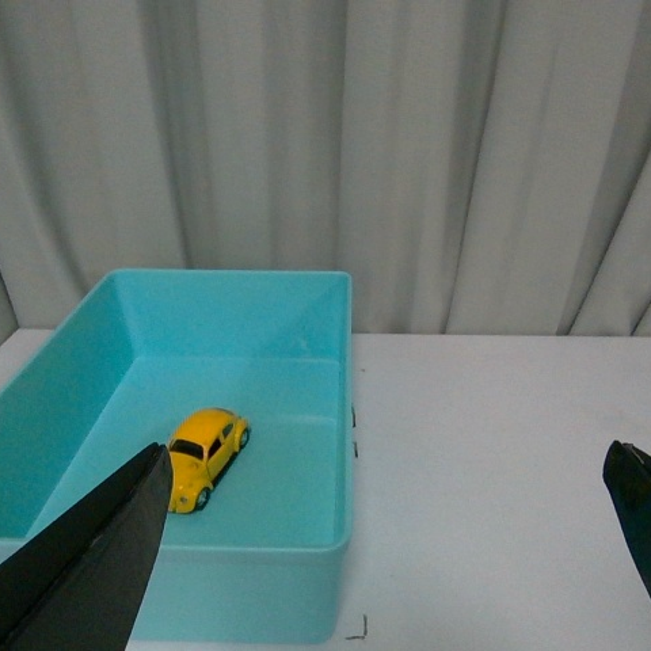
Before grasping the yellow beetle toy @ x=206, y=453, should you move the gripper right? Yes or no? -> no
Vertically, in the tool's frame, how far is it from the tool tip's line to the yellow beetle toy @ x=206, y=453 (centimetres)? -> Shift 21.3 cm down to line up.
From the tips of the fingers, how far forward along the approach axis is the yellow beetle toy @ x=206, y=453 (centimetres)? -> About 23.1 cm.
